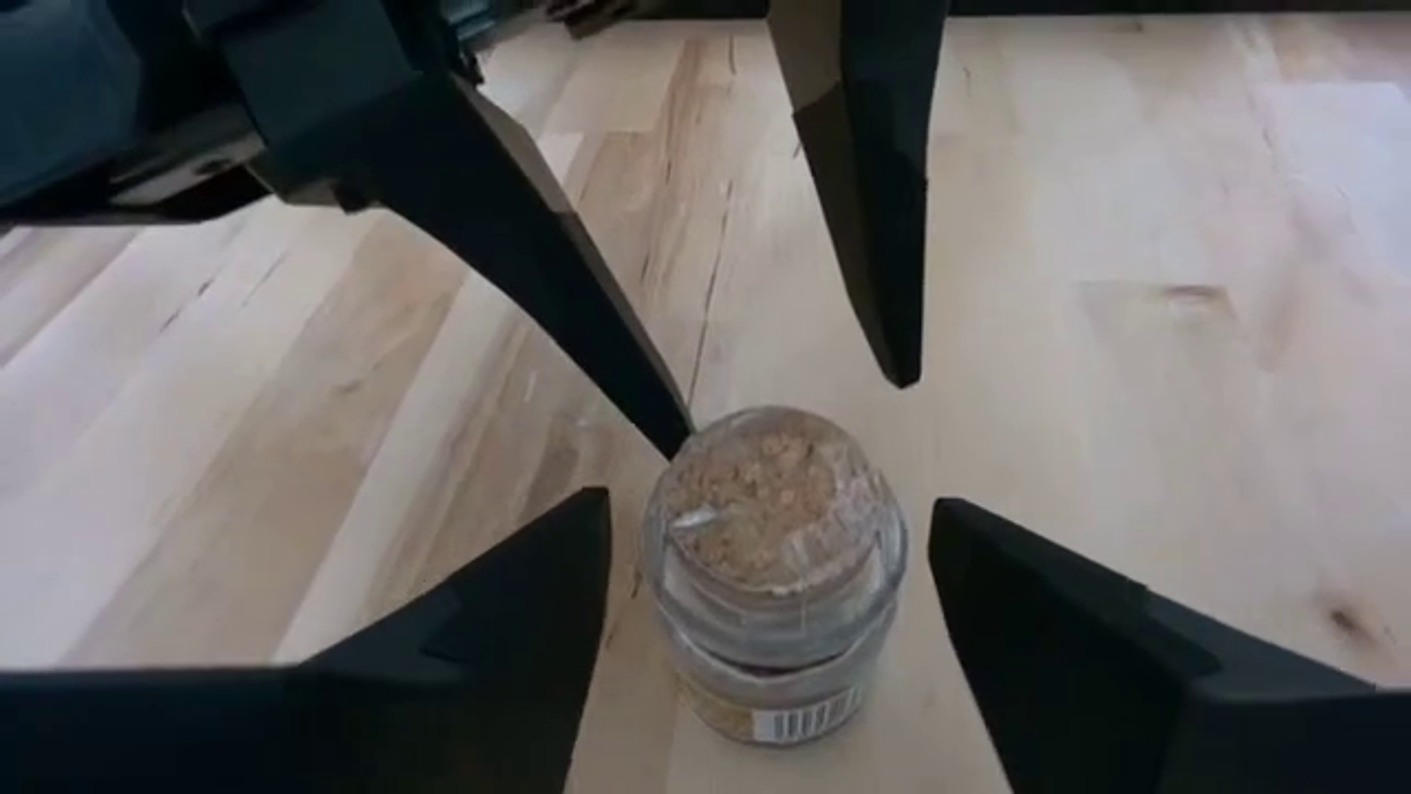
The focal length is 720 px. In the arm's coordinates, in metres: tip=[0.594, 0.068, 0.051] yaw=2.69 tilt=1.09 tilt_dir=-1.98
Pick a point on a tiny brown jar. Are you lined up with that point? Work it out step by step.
Tiny brown jar: pixel (774, 567)
Going straight down, the gripper lands at: (778, 524)
Offset right in the image ≈ -0.001 m
Offset up in the image ≈ -0.011 m
Image right, in the arm's axes = (cos(yaw), sin(yaw)) = (cos(2.69), sin(2.69)) = (-0.900, 0.436)
Image up, in the arm's axes = (-sin(yaw), cos(yaw)) = (-0.436, -0.900)
Move = offset right * image right + offset up * image up = -0.001 * (-0.900, 0.436) + (-0.011) * (-0.436, -0.900) = (0.006, 0.009) m
Target = tip + move = (0.594, 0.068) + (0.006, 0.009) = (0.600, 0.077) m
Length of the move = sqrt(0.006^2 + 0.009^2) = 0.011 m
Lined up (within 0.02 m)? 0.011 < 0.02, so yes
